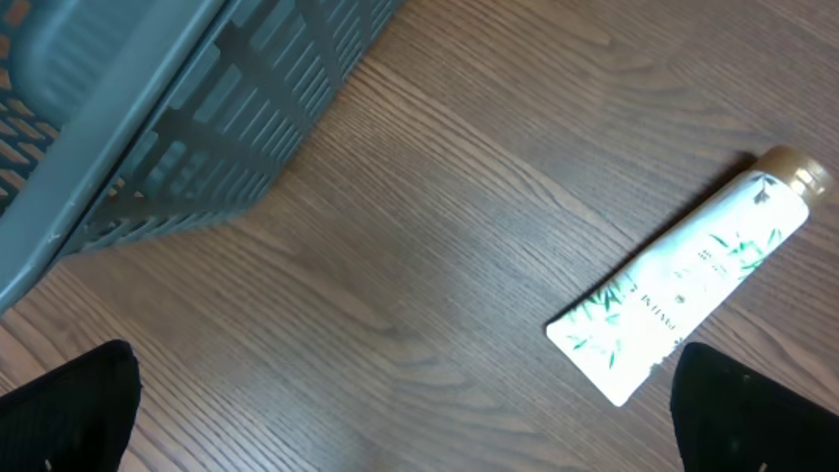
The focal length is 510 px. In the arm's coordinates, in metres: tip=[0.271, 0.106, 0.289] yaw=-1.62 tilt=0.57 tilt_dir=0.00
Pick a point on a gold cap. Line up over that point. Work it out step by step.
Gold cap: pixel (786, 161)
Where the gripper would land: (407, 282)
Gap right in the image ≈ 0.262 m
Gap up in the image ≈ 0.086 m
Image right, in the arm's axes = (cos(yaw), sin(yaw)) = (cos(-1.62), sin(-1.62)) = (-0.049, -0.999)
Image up, in the arm's axes = (-sin(yaw), cos(yaw)) = (0.999, -0.049)
Move = gap right × image right + gap up × image up = 0.262 × (-0.049, -0.999) + 0.086 × (0.999, -0.049) = (0.073, -0.266) m
Goal = tip + move = (0.271, 0.106) + (0.073, -0.266) = (0.344, -0.160) m
Distance to move = √(0.073² + (-0.266)²) = 0.276 m
Lined up before the move (within 0.02 m)? 0.276 ≥ 0.02, so no
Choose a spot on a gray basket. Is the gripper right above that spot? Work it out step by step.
Gray basket: pixel (188, 39)
Where the gripper would land: (407, 282)
Gap right in the image ≈ -0.058 m
Gap up in the image ≈ 0.080 m
Image right, in the arm's axes = (cos(yaw), sin(yaw)) = (cos(-1.62), sin(-1.62)) = (-0.049, -0.999)
Image up, in the arm's axes = (-sin(yaw), cos(yaw)) = (0.999, -0.049)
Move = gap right × image right + gap up × image up = -0.058 × (-0.049, -0.999) + 0.080 × (0.999, -0.049) = (0.083, 0.054) m
Goal = tip + move = (0.271, 0.106) + (0.083, 0.054) = (0.354, 0.160) m
Distance to move = √(0.083² + 0.054²) = 0.099 m
Lined up (within 0.02 m)? 0.099 ≥ 0.02, so no
